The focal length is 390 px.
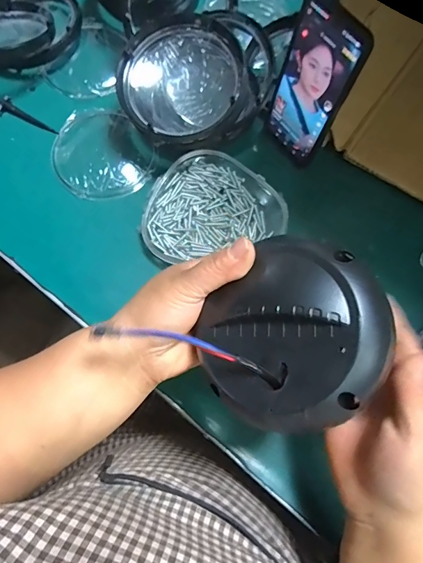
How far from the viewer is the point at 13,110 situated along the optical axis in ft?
1.57

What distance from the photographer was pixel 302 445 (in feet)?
1.21

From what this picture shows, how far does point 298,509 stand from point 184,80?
0.46 m

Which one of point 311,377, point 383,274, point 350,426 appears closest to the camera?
point 311,377

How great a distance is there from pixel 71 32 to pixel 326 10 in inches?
12.73

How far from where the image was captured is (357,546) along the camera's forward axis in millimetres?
276

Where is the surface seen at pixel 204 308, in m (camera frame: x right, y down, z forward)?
(-0.005, 0.019, 0.283)

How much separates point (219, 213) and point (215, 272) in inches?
7.47

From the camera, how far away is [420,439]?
9.76 inches

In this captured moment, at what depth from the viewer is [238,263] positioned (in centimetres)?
26.0

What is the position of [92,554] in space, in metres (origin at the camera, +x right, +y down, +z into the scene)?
(-0.070, 0.160, 0.231)

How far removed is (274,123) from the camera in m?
0.47

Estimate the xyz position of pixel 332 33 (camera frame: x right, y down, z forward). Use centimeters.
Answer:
(10.5, -21.7, 34.2)

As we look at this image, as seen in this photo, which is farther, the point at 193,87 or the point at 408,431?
the point at 193,87

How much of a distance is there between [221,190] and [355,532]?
1.114 ft

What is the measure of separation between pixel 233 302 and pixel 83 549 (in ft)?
0.58

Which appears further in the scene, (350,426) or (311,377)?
(350,426)

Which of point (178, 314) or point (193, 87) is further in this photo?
point (193, 87)

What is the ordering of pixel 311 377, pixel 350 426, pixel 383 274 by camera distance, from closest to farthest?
pixel 311 377 → pixel 350 426 → pixel 383 274

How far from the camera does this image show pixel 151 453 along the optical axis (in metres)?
0.41

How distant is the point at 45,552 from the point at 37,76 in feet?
1.73

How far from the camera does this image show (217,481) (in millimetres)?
378

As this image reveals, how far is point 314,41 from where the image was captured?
0.36m
